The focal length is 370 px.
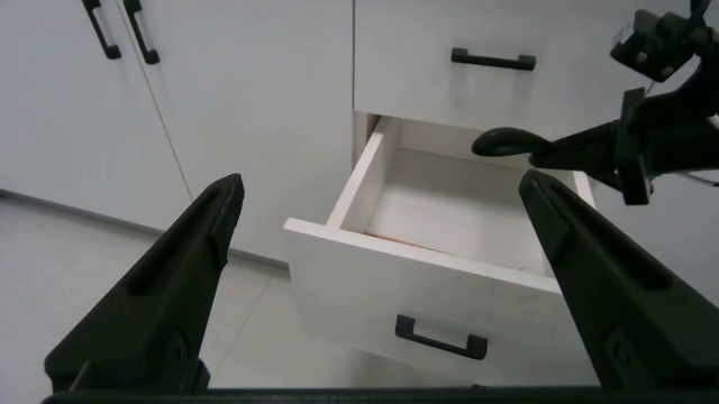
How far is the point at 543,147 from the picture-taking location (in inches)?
13.46

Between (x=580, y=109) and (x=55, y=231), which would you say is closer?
(x=580, y=109)

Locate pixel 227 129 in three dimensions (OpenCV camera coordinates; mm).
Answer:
(-230, -140, 644)

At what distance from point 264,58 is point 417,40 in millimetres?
226

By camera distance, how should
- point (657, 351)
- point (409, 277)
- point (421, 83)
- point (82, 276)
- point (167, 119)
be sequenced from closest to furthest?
point (657, 351) < point (409, 277) < point (421, 83) < point (167, 119) < point (82, 276)

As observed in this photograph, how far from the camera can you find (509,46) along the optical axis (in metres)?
0.447

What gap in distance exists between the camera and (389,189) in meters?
0.671

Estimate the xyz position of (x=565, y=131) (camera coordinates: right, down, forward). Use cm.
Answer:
(28.1, -10.5, 49.6)

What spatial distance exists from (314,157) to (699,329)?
0.591 meters

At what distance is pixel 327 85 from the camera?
542 mm

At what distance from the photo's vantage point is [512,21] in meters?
0.430

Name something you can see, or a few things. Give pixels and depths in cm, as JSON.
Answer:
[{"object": "drawer", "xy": [371, 275], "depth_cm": 38.1}, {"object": "spoon", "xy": [507, 143], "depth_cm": 33.8}]

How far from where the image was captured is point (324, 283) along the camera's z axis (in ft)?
1.370

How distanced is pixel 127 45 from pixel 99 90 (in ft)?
0.445

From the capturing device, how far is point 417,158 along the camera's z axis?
725 mm

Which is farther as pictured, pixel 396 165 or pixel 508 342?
pixel 396 165

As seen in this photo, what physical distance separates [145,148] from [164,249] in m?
0.754

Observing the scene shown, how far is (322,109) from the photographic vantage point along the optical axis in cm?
57.0
